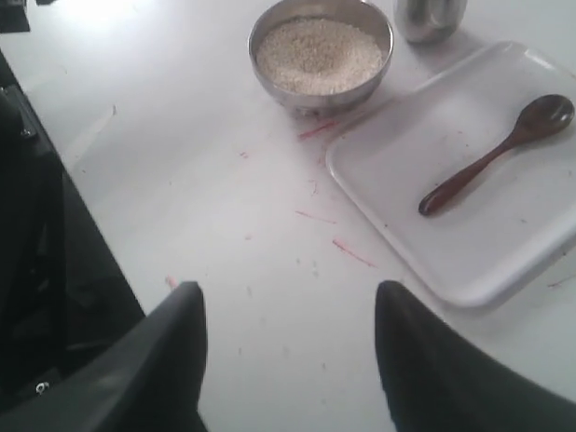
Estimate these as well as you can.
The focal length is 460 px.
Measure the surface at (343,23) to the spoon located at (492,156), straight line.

It comes to 20.5 cm.

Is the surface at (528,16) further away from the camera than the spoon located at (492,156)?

Yes.

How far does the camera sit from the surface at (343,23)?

About 48.2 cm.

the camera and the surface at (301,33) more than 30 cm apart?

Yes.

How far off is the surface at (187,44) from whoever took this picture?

It's about 55.6 cm away.

